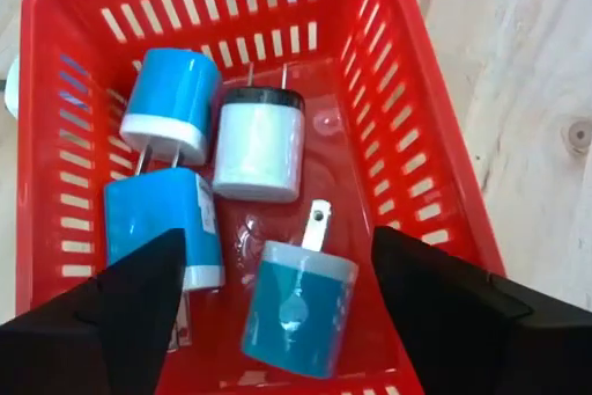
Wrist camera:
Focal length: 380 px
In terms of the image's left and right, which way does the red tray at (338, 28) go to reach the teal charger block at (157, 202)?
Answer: left
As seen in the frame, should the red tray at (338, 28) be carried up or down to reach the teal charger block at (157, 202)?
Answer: down
